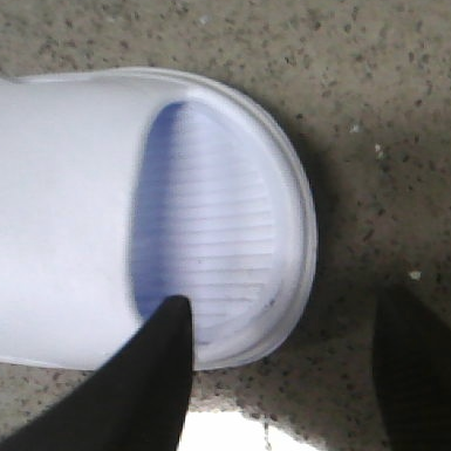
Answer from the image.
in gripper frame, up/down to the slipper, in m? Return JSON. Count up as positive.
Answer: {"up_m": 0.01}
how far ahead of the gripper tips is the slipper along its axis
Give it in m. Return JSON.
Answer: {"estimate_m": 0.05}
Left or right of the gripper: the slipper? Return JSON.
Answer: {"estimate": "left"}
